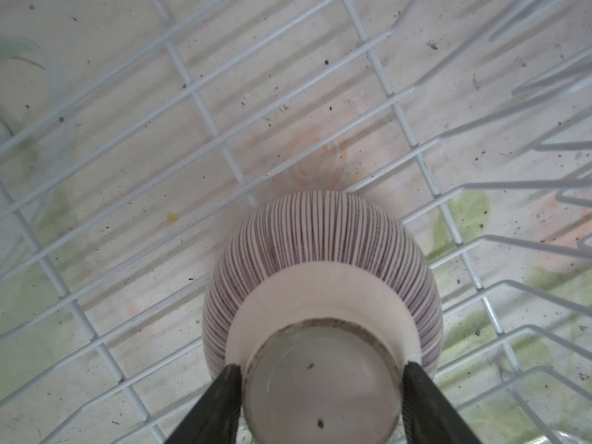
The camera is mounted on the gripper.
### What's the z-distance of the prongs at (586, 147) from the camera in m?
0.131m

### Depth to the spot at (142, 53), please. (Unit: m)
0.164m

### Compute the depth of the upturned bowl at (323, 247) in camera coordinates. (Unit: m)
0.102m

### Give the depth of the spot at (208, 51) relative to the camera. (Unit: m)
0.160m

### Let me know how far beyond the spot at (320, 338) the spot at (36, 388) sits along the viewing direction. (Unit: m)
0.112m

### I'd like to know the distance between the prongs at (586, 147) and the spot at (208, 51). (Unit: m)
0.204m

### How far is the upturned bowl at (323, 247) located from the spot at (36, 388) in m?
0.216m

